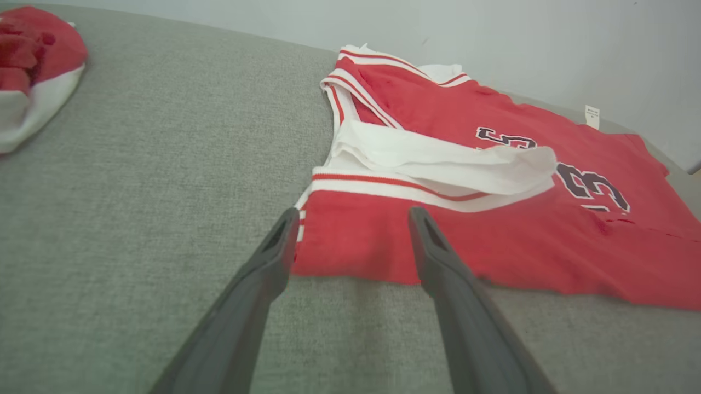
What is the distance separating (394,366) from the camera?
11.3cm

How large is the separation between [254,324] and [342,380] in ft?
0.19

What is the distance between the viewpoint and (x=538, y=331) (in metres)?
0.14

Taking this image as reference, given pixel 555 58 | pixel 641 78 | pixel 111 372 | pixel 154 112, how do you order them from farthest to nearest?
pixel 641 78, pixel 555 58, pixel 154 112, pixel 111 372

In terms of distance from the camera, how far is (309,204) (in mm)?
130

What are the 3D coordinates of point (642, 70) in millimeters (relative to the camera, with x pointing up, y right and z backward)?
(327, 688, -581)

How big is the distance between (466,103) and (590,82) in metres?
0.57

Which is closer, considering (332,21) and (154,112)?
(154,112)

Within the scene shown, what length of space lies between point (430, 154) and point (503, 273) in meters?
0.08

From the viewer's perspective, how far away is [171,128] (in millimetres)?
156

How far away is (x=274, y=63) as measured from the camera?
244 millimetres

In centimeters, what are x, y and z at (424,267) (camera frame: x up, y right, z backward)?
(-2.0, 2.5, -8.9)

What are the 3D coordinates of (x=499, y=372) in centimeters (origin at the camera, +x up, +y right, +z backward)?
(-3.5, 3.2, -5.5)

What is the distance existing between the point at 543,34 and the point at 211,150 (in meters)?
0.65

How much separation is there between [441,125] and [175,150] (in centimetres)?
20.0

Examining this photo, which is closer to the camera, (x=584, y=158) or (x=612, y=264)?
(x=612, y=264)

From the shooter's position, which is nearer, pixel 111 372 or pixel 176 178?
pixel 111 372

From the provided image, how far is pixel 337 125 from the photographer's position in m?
0.19

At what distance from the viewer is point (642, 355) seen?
0.499ft

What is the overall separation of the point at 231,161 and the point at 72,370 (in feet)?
0.36

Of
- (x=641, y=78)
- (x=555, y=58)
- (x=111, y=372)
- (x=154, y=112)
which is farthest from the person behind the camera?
(x=641, y=78)

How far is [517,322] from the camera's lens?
0.14 metres

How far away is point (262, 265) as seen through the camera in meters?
0.08
